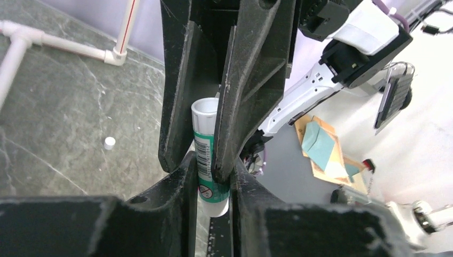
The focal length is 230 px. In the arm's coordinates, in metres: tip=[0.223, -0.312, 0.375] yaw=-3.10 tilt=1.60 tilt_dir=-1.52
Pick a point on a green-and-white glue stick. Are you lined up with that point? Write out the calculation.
Green-and-white glue stick: at (205, 155)
Where the gripper would land if it went straight down: (216, 157)
Gap right in the picture: about -0.017 m
Gap up in the picture: about -0.018 m
Picture right, in the arm's axes = (cos(yaw), sin(yaw)) = (cos(-3.10), sin(-3.10)) = (-0.999, -0.042)
Picture up, in the arm's axes = (-sin(yaw), cos(yaw)) = (0.042, -0.999)
Move = gap right * picture right + gap up * picture up = -0.017 * (-0.999, -0.042) + (-0.018) * (0.042, -0.999) = (0.016, 0.019) m
Target = tip + move = (0.223, -0.312) + (0.016, 0.019) = (0.239, -0.293) m
Distance to move = sqrt(0.016^2 + 0.019^2) = 0.025 m
Lined up (within 0.02 m)? 0.025 >= 0.02, so no
